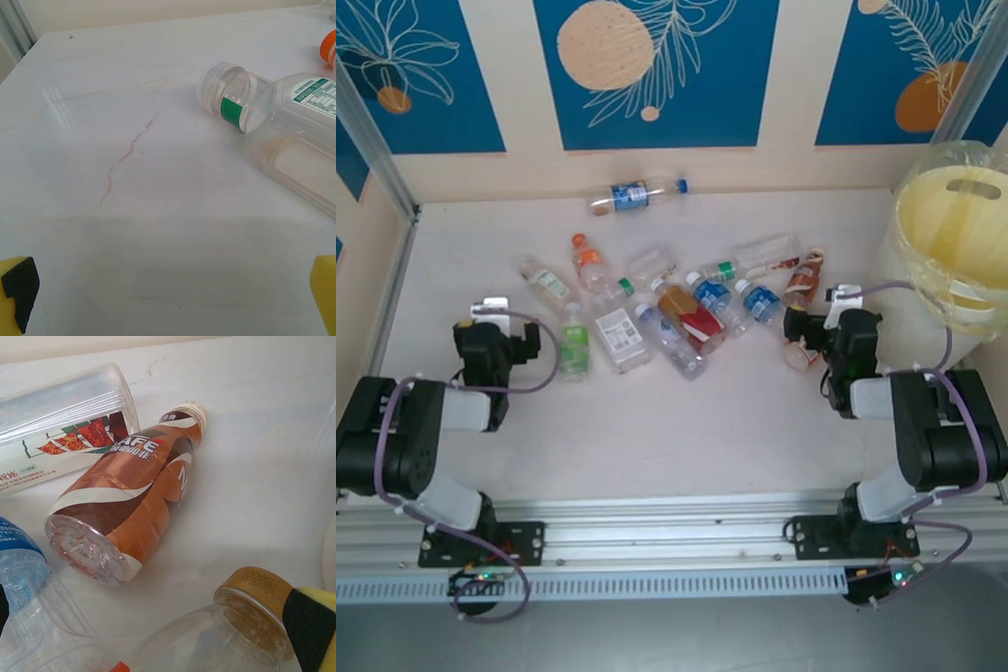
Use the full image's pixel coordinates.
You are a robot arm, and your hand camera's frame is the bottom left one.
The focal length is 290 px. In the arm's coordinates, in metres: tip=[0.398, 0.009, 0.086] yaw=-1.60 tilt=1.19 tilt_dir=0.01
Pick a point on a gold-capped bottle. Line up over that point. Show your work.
Gold-capped bottle: at (250, 591)
Spot straight below the gripper: (156, 652)
Error right in the picture: about 0.045 m
Error up in the picture: about 0.015 m
Picture right, in the arm's axes = (cos(yaw), sin(yaw)) = (cos(-1.60), sin(-1.60)) = (-0.029, -1.000)
Picture up, in the arm's axes = (-sin(yaw), cos(yaw)) = (1.000, -0.029)
Move = error right * picture right + error up * picture up = 0.045 * (-0.029, -1.000) + 0.015 * (1.000, -0.029) = (0.014, -0.045) m
New position = tip + move = (0.398, 0.009) + (0.014, -0.045) = (0.412, -0.036) m
Length of the move = sqrt(0.014^2 + (-0.045)^2) = 0.047 m
Lined up already (within 0.02 m)? 0.047 >= 0.02, so no
